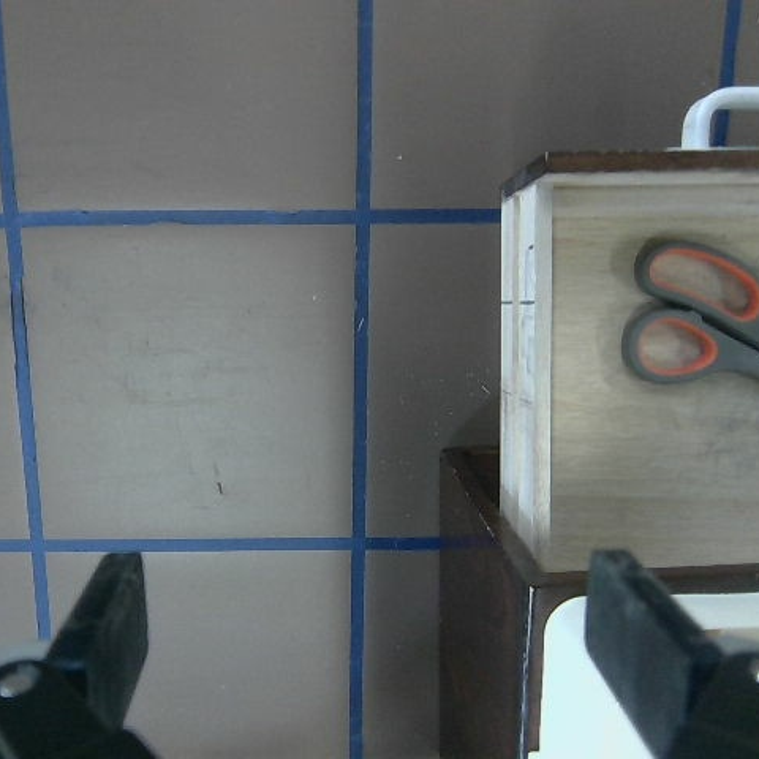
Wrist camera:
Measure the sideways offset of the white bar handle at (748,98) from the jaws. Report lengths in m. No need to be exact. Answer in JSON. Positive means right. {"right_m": 0.19}
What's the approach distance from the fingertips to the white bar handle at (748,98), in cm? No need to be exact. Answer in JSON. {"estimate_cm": 23}
